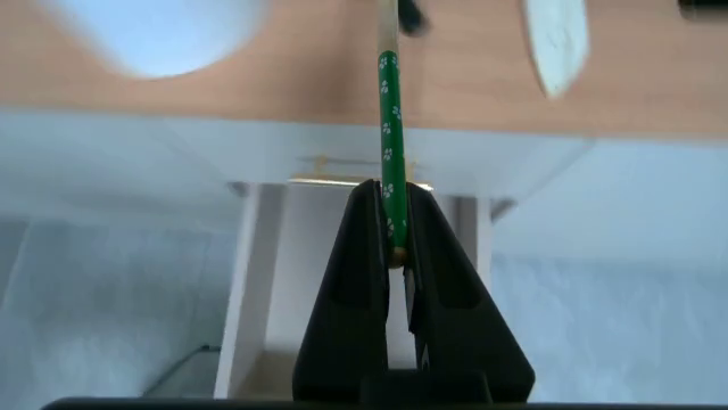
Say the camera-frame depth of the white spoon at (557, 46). 10.8 inches.
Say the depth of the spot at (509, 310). 37.3 inches.
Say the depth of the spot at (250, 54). 12.1 inches.
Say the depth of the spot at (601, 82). 11.3 inches.
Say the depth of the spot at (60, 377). 38.5 inches.
